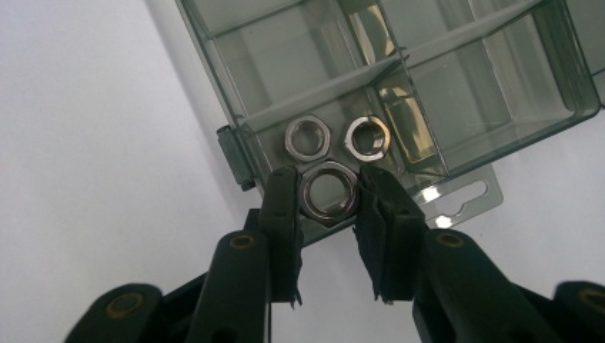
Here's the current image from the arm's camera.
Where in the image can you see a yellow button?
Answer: Yellow button not visible.
Find the distance between the steel hex nut at (328, 213) and pixel (420, 256). Measure in cm. No need to be exact. Spell it out.
Answer: Three centimetres.
